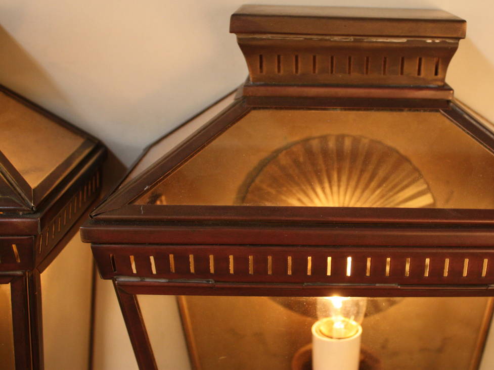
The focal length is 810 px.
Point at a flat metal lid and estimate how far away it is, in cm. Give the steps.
Position in the image: (346, 21)
Opposite edges: (231, 19), (464, 23)
Size in pixels = √((464 - 231)² + (23 - 19)²) = 233 px
Real size ≈ 15.0 cm
Distance = focal length · real size / size in pixels = 810 · 15.0 / 233 = 52.1 cm
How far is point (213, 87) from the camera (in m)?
0.607
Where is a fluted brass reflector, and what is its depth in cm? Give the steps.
Position in the image: (338, 175)
Opposite edges: (254, 176), (423, 178)
Size in pixels = √((423 - 254)² + (178 - 176)²) = 169 px
Real size ≈ 10.4 cm
Distance = focal length · real size / size in pixels = 810 · 10.4 / 169 = 49.8 cm
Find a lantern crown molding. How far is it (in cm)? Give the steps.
Position in the image: (346, 49)
Opposite edges: (239, 45), (453, 53)
Size in pixels = √((453 - 239)² + (53 - 45)²) = 214 px
Real size ≈ 13.9 cm
Distance = focal length · real size / size in pixels = 810 · 13.9 / 214 = 52.6 cm
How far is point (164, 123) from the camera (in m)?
0.614
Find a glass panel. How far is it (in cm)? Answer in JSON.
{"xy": [346, 164], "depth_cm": 50.1}
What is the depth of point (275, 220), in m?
0.469
